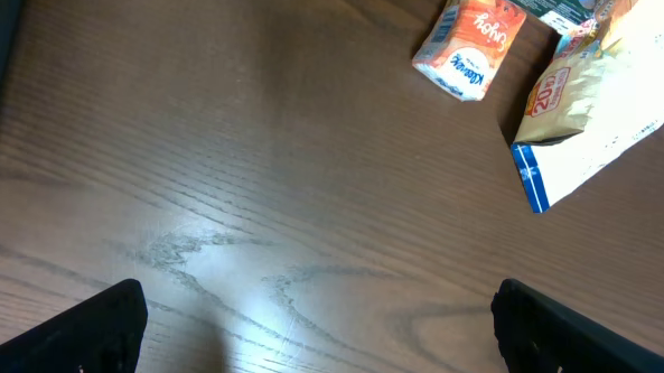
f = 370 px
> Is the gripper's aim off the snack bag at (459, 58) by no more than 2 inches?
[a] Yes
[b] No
b
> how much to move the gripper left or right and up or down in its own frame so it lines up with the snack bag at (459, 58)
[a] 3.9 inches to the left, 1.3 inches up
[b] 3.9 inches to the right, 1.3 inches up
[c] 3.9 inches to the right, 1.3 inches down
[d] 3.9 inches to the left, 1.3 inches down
b
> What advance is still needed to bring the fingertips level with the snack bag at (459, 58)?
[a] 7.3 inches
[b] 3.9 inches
a
